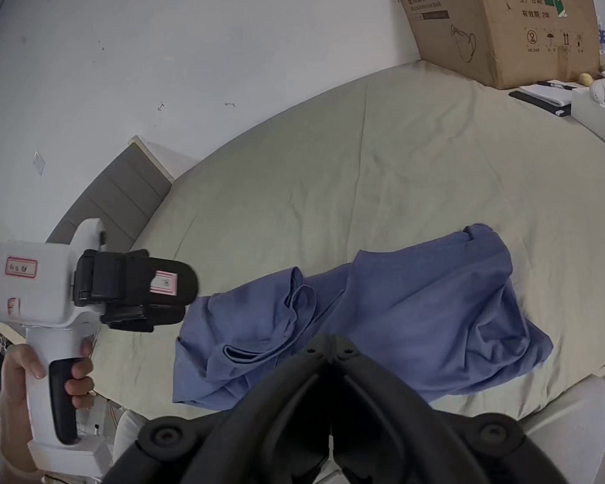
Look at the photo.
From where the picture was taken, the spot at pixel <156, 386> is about 13 inches away.
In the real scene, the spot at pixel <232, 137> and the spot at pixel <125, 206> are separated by 25 inches, point to point.
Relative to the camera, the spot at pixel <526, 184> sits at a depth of 9 inches.
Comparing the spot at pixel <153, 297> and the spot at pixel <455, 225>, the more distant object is the spot at pixel <455, 225>.
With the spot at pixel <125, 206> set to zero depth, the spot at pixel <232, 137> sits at 8 inches.
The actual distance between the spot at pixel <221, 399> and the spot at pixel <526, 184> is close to 19 inches.
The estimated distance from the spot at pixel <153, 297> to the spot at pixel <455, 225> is 13 inches.
